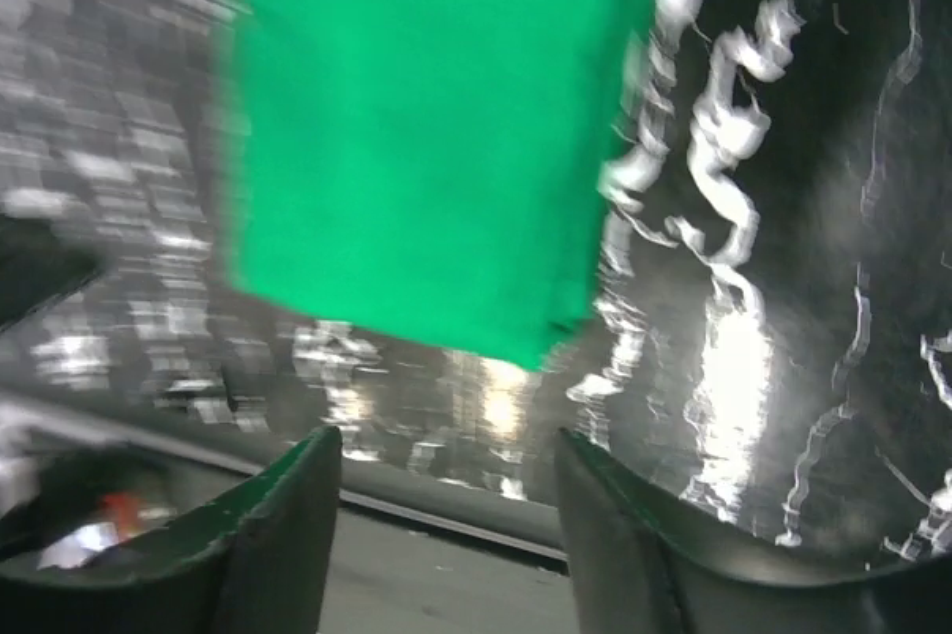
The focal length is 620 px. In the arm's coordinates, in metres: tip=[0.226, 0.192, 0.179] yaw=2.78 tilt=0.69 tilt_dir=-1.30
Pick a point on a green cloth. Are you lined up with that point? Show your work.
Green cloth: pixel (431, 115)
Going straight down, the gripper lands at: (605, 296)
Gap right in the image ≈ -0.070 m
Gap up in the image ≈ 0.080 m
Image right, in the arm's axes = (cos(yaw), sin(yaw)) = (cos(2.78), sin(2.78)) = (-0.935, 0.354)
Image up, in the arm's axes = (-sin(yaw), cos(yaw)) = (-0.354, -0.935)
Move = gap right × image right + gap up × image up = -0.070 × (-0.935, 0.354) + 0.080 × (-0.354, -0.935) = (0.037, -0.100) m
New position = tip + move = (0.226, 0.192) + (0.037, -0.100) = (0.263, 0.092) m
Distance to move = √(0.037² + (-0.100)²) = 0.107 m
Lined up (within 0.02 m)? 0.107 ≥ 0.02, so no
